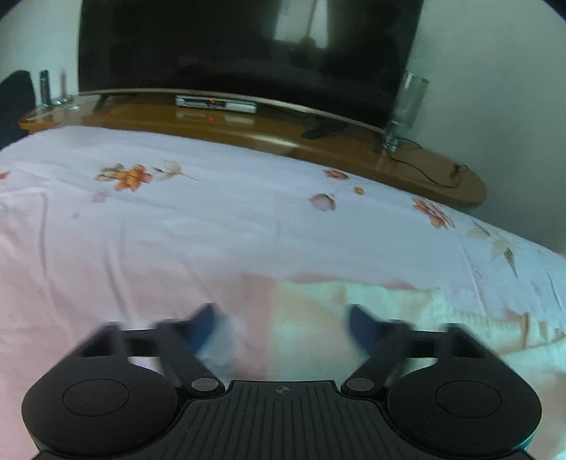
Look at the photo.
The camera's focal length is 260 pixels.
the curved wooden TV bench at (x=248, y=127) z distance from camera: 0.70 meters
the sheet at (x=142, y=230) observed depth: 0.20 meters
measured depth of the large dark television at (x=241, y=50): 0.61 meters
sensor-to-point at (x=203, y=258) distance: 0.20 meters
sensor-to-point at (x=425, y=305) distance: 0.19 meters
